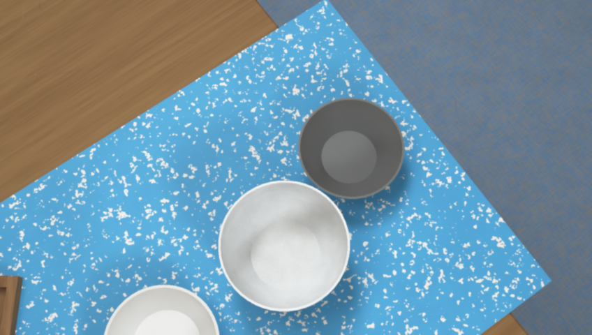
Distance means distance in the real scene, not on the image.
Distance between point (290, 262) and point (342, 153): 100 mm
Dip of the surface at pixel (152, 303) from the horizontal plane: 53°
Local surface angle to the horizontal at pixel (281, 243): 0°
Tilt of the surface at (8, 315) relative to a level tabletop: 1°
